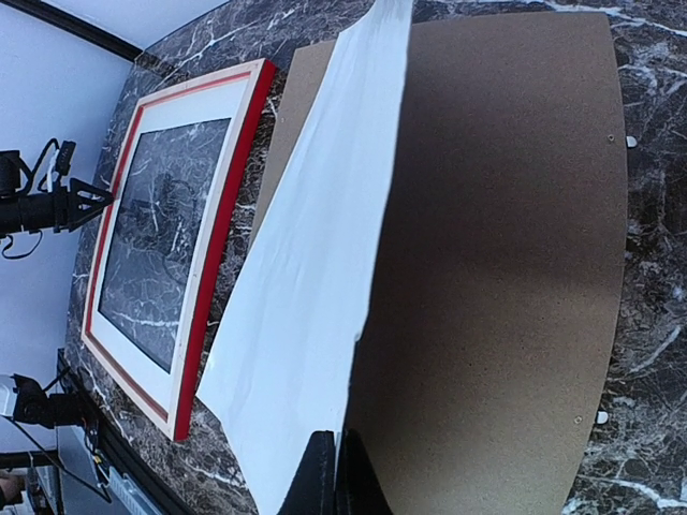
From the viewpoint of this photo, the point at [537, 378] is 19.2 centimeters away.
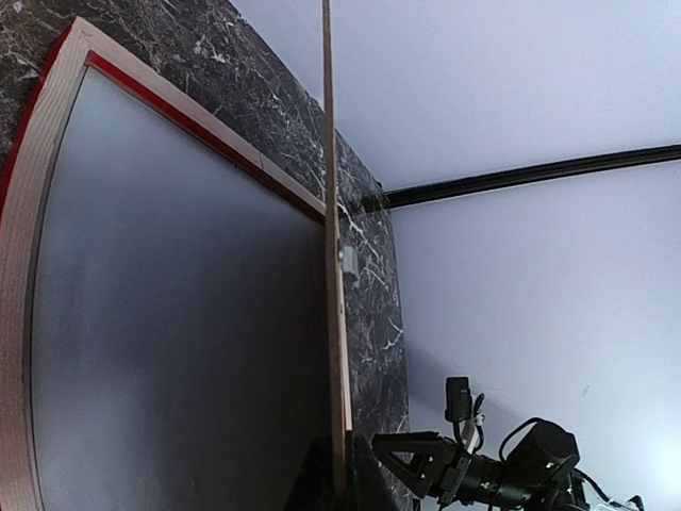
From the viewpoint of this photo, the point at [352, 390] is 43.1 centimeters away.
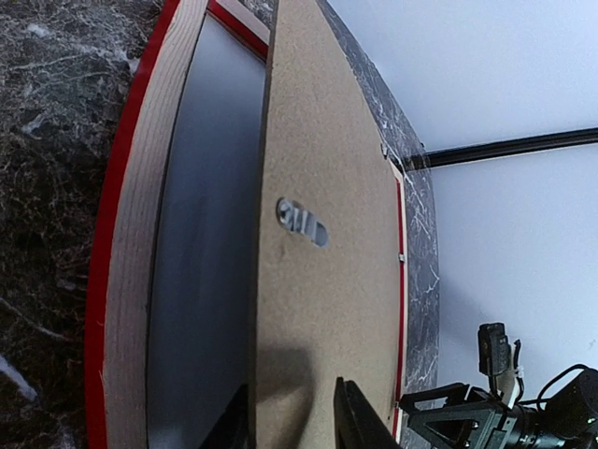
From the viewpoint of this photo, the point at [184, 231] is 13.7 centimeters away.
